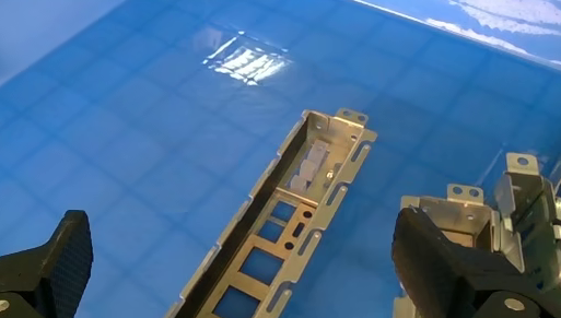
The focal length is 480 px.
Pixel <350, 69> lies at roughly 11.0 in from the camera.
Pixel <25, 289> lies at roughly 4.0 in from the camera.
Pixel <198, 254> lies at roughly 8.0 in from the camera.
Pixel <91, 70> lies at roughly 11.2 in from the camera.
Pixel <363, 287> lies at roughly 7.6 in from the camera.
Pixel <245, 77> lies at roughly 10.9 in from the camera.
Measured point to point, pixel <363, 287> and pixel <25, 289> are 5.2 in apart.
Pixel <253, 292> sits 7.4 in from the camera.
